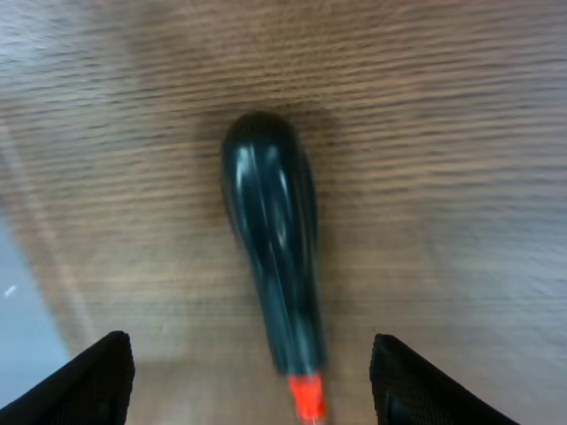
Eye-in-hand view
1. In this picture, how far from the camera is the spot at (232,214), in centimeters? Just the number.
10.0
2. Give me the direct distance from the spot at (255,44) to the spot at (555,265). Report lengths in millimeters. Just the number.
103
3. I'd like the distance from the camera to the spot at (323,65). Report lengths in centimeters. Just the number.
9.7
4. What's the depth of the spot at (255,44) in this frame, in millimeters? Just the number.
96
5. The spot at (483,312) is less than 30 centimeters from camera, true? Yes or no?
Yes.
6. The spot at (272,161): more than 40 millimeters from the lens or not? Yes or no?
Yes.
